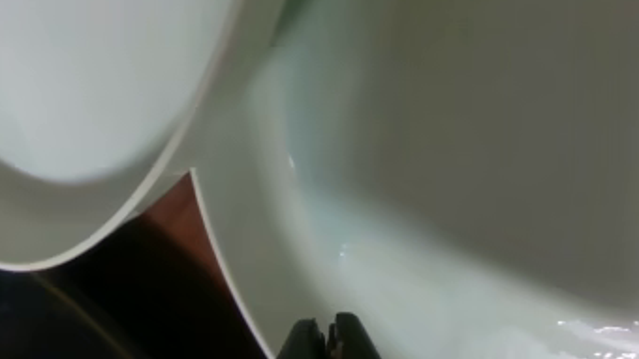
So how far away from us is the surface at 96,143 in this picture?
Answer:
The picture puts the surface at 96,143 at a depth of 16.9 centimeters.
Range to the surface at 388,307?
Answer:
From where the picture was taken, the surface at 388,307 is about 13.4 centimeters away.
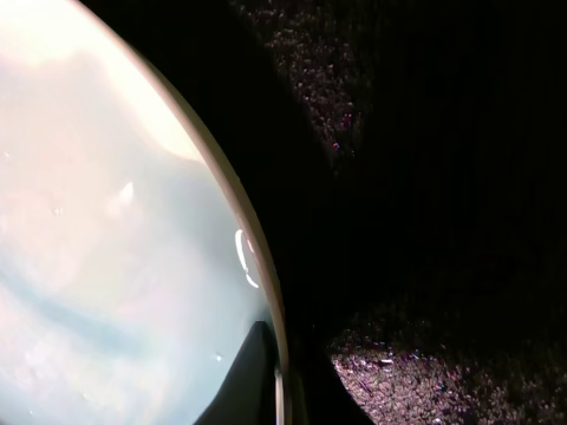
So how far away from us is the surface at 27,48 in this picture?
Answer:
The picture puts the surface at 27,48 at a depth of 9.7 centimeters.
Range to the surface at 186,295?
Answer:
From where the picture was taken, the surface at 186,295 is about 10.6 centimeters away.
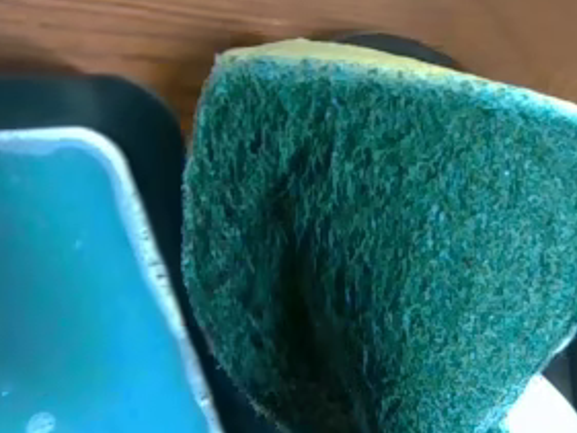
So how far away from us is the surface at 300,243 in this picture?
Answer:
The picture puts the surface at 300,243 at a depth of 8.7 centimeters.
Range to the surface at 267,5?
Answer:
From where the picture was taken, the surface at 267,5 is about 40.2 centimeters away.
